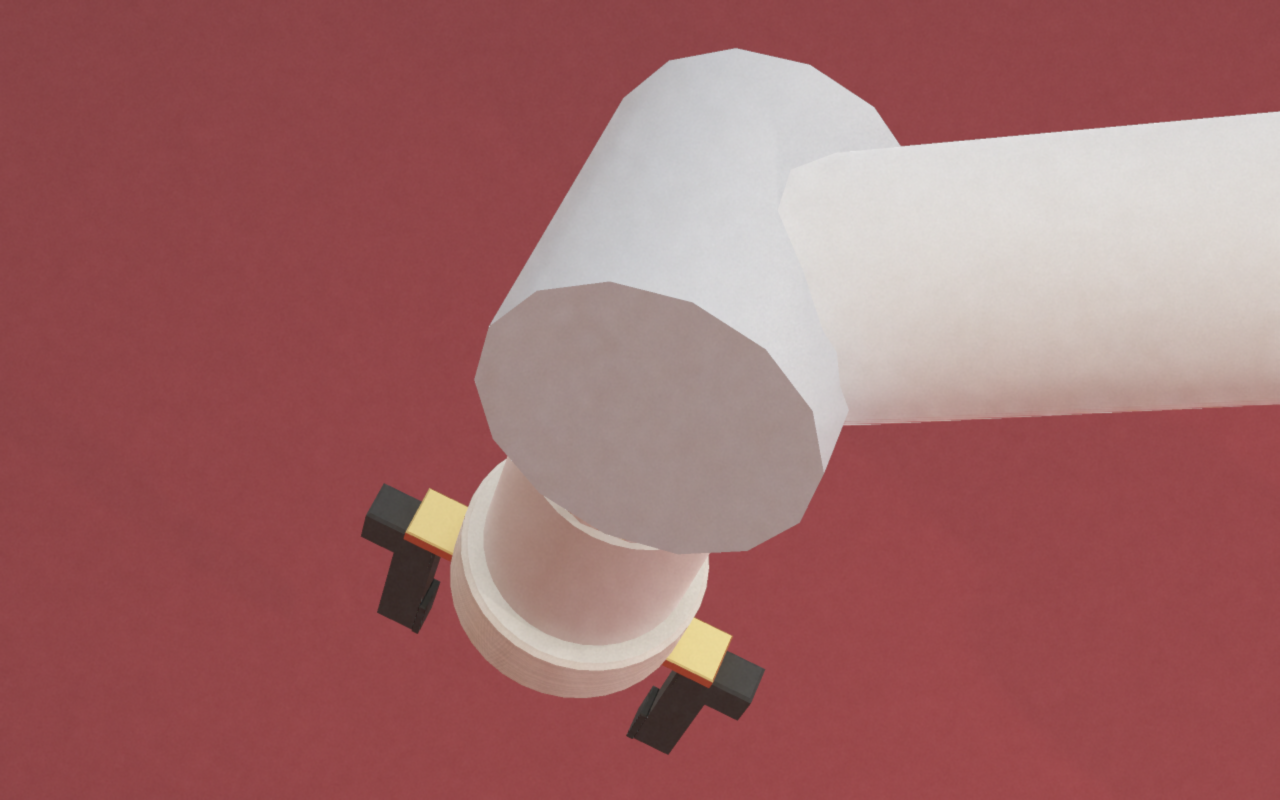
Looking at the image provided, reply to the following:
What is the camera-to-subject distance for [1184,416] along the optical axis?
36.35 inches

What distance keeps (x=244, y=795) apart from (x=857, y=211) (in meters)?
0.429

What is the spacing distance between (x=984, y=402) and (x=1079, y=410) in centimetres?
2.1

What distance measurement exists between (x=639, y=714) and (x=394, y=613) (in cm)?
8.6

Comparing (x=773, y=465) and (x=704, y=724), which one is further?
(x=704, y=724)

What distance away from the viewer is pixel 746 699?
24.65 inches

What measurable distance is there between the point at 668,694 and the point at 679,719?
16 mm

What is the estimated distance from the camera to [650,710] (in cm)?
66.7

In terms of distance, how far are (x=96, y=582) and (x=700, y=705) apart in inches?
12.31

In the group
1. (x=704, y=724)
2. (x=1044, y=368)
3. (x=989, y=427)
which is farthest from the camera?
(x=989, y=427)

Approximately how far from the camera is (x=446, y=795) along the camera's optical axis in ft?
2.552

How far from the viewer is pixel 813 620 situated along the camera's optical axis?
839 mm

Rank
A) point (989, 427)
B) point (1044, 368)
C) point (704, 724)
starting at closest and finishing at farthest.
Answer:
point (1044, 368), point (704, 724), point (989, 427)

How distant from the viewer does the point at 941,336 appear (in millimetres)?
433

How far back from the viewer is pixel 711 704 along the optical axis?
638 mm

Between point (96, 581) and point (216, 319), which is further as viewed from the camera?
point (216, 319)

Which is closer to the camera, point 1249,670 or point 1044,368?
point 1044,368

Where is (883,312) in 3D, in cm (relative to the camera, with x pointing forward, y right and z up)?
(43.5, 5.0, 1.8)

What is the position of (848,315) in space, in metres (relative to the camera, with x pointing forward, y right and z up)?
(0.437, 0.043, 0.017)

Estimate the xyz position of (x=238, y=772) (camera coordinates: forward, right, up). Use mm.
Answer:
(784, -149, -138)

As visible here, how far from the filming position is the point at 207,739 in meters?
0.794

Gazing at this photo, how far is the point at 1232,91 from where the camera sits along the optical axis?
3.581 feet

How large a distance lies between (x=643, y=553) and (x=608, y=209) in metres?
0.114
